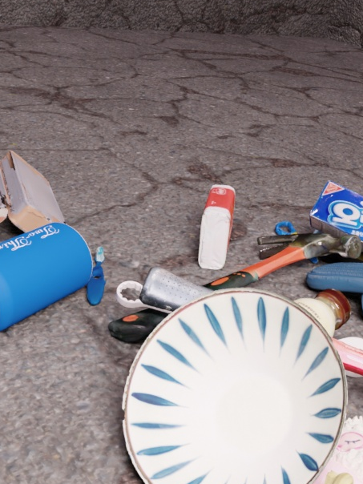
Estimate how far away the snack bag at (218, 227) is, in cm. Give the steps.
Endpoints: (222, 184), (209, 269)
Physical size ≈ 11.1 cm
Apparent size = sqrt((222 - 209)^2 + (269 - 184)^2) = 86 px
Focal length ≈ 740 px
Depth = focal length * physical size / apparent size = 740 * 11.1 / 86 = 95.5 cm
